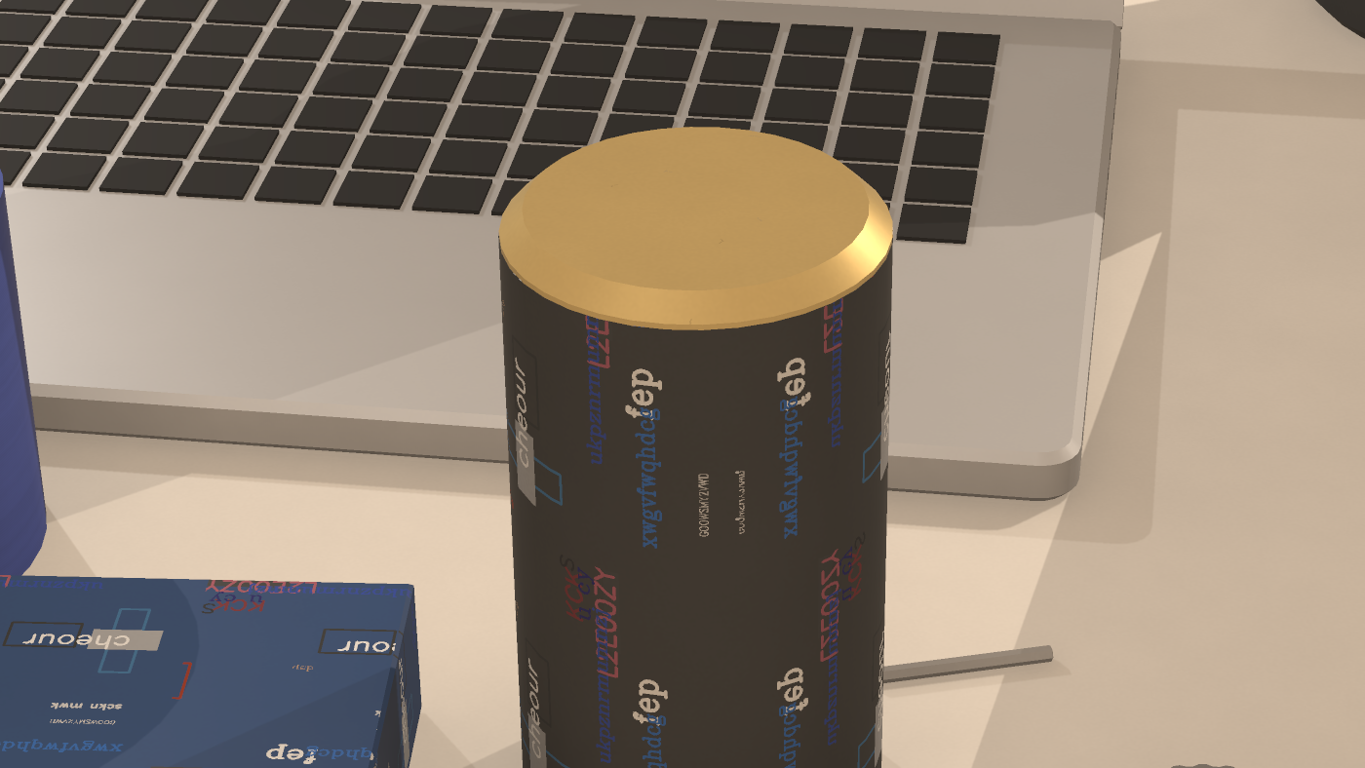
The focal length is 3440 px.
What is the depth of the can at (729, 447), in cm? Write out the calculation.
True span ~ 6.4 cm
Edges: (508, 447), (887, 447)
Span in pixels = 887 - 508 = 379 px
Depth = focal length * true span / span in pixels = 3440 * 6.4 / 379 = 58.1 cm
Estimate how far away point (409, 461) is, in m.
0.734
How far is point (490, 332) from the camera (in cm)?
75.7
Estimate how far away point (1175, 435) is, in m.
0.740
